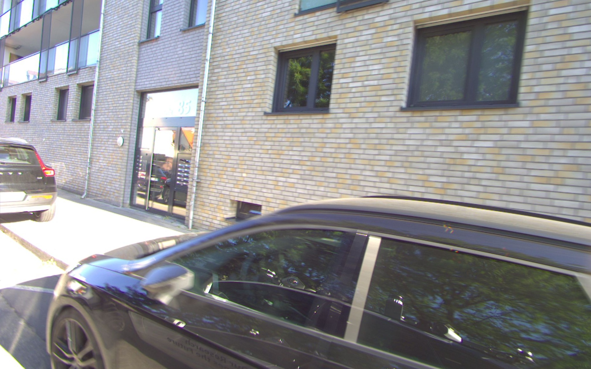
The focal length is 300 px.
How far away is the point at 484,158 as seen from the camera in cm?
390

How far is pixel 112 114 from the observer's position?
9287 millimetres

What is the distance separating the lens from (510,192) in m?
3.73

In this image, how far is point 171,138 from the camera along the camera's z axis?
461 inches

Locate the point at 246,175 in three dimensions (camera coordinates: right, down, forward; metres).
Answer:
(-1.02, -0.34, 6.15)

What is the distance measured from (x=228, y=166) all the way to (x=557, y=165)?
5342 mm

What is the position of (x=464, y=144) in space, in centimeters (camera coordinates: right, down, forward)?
(223, -62, 405)

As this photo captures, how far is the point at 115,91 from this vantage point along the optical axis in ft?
30.4

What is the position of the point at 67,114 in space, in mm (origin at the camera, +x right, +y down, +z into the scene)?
(-8417, -2760, 11154)

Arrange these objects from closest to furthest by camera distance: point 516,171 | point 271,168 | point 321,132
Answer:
1. point 516,171
2. point 321,132
3. point 271,168

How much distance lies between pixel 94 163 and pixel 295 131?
783 centimetres

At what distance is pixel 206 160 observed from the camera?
686cm

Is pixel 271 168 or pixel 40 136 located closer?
pixel 271 168

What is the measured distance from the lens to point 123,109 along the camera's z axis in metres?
8.95

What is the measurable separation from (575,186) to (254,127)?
16.3ft

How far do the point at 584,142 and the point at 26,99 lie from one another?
19.7 metres

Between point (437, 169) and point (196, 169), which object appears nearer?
point (437, 169)

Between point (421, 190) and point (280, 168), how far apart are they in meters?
2.54

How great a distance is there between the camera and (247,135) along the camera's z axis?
6.17 meters

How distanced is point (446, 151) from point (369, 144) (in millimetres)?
1108

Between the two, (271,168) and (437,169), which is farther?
(271,168)

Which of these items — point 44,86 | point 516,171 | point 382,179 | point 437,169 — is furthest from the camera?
point 44,86

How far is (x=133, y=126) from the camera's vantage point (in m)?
8.84
